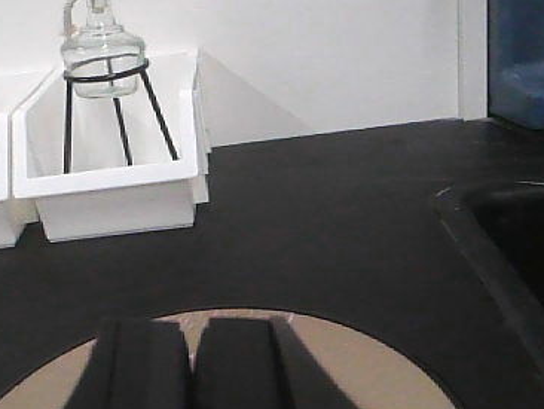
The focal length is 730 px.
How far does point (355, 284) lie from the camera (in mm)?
518

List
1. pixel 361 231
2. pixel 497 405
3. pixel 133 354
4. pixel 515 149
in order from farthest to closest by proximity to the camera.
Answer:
pixel 515 149, pixel 361 231, pixel 497 405, pixel 133 354

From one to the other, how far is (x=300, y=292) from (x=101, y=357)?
0.420 meters

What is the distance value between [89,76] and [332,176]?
244 millimetres

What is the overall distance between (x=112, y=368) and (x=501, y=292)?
433 mm

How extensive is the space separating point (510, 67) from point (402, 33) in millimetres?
112

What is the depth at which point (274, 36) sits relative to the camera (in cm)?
78.1

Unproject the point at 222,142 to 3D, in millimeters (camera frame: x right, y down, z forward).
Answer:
(-56, -70, 825)

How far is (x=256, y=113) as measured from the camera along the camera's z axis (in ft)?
2.672

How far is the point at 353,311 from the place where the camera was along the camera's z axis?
48.9cm

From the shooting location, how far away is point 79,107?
0.695 metres

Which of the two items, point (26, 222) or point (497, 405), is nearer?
point (497, 405)

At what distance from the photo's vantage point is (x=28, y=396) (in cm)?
35.3

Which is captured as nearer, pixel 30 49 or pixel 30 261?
pixel 30 261

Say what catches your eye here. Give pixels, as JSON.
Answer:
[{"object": "glass lamp", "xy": [101, 31]}, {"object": "black wire tripod", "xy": [67, 128]}]

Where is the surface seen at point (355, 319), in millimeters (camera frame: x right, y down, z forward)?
(53, 73, 480)

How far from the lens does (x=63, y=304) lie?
0.528 m

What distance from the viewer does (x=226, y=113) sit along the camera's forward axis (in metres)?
0.813
